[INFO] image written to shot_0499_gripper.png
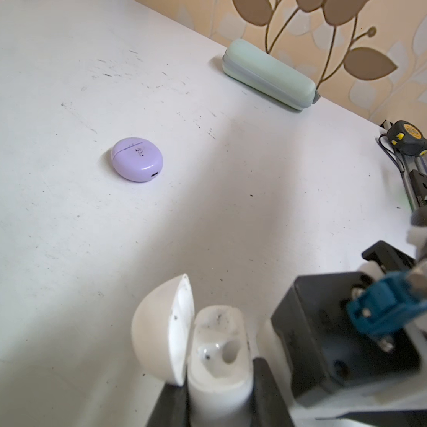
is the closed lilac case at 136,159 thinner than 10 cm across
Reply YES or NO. YES
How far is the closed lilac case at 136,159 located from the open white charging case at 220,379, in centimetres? 21 cm
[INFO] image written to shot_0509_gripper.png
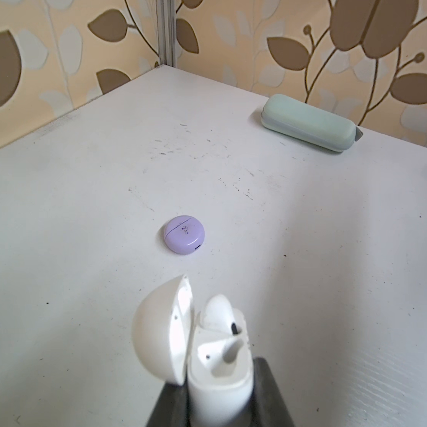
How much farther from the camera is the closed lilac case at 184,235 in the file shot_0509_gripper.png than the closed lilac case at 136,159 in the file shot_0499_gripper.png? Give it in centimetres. 6 cm
